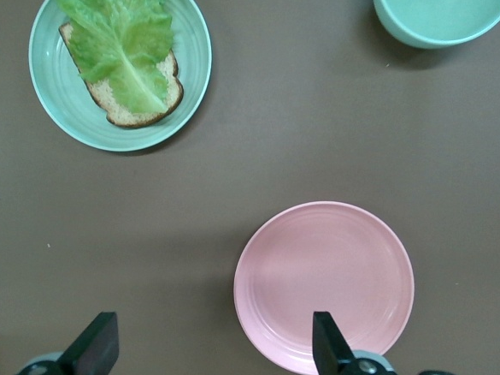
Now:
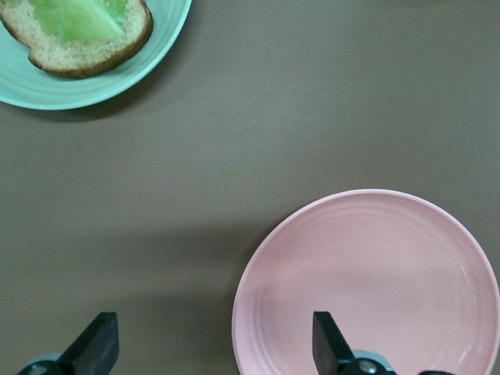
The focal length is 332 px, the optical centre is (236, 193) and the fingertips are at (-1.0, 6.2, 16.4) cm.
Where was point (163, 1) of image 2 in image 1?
[190, 77]
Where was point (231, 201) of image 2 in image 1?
[233, 209]
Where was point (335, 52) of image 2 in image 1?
[305, 108]
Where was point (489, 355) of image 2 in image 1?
[406, 312]
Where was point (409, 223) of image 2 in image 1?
[354, 224]
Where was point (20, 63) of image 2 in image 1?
[99, 120]
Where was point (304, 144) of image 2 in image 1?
[283, 169]
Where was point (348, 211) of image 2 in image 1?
[311, 215]
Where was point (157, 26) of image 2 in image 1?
[186, 94]
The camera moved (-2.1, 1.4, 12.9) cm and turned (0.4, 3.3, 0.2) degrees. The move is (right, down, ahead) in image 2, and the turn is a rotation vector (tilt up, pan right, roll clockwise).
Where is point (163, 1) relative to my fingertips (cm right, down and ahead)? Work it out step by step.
In image 1: (190, 77)
Lens distortion: small
Corrected for the turn = (190, 77) rotated by (-0.4, -3.3, -0.2) degrees = (170, 79)
Shift in y = 79 - 1 = 78 px
Pixels from centre = 79 - 193 = -114 px
Depth = (focal length × move down - pixels from centre × move ahead) / shift = (332 × 1.4 - (-114) × 12.9) / 78 = (464.8 - (-1470.6)) / 78 = 1935.4 / 78 = 24.8 cm
Right of the camera ≈ -5.6 cm
Down from the camera ≈ -14.5 cm
Offset = (right, down, depth) - fingertips = (-5.6, -14.5, 24.8) - (-1.0, 6.2, 16.4) = (-4.6, -20.7, 8.4) cm
Would closing now pinch that exact spot? no
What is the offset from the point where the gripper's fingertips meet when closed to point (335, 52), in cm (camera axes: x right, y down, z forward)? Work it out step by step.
In image 1: (305, 108)
Lens distortion: small
Corrected for the turn = (305, 108) rotated by (-0.4, -3.3, -0.2) degrees = (285, 111)
Shift in y = 111 - 52 = 59 px
Pixels from centre = 111 - 193 = -82 px
Depth = (focal length × move down - pixels from centre × move ahead) / shift = (332 × 1.4 - (-82) × 12.9) / 59 = (464.8 - (-1057.8)) / 59 = 1522.6 / 59 = 25.8 cm
Right of the camera = (x - centre x) × depth / focal length = (335 - 236) × 25.8 / 332 = 7.7 cm
Down from the camera = (y - centre y) × depth / focal length = (52 - 193) × 25.8 / 332 = -11.0 cm
Offset = (right, down, depth) - fingertips = (7.7, -11.0, 25.8) - (-1.0, 6.2, 16.4) = (8.7, -17.2, 9.4) cm
Would closing now pinch that exact spot? no
